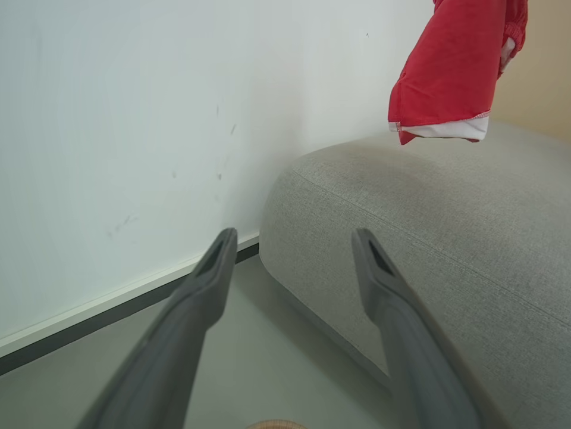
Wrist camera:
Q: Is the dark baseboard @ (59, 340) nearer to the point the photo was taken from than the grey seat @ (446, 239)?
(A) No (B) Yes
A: (A)
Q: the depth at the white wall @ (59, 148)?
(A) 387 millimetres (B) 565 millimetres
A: (A)
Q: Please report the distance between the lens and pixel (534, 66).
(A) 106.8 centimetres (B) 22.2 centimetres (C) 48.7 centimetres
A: (A)
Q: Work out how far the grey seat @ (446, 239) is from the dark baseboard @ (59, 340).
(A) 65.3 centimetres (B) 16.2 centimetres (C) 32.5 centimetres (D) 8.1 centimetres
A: (A)
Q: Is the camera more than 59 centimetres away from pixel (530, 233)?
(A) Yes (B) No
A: (B)
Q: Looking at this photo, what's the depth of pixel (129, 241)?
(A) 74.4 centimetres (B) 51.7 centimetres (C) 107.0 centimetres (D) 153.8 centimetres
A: (B)
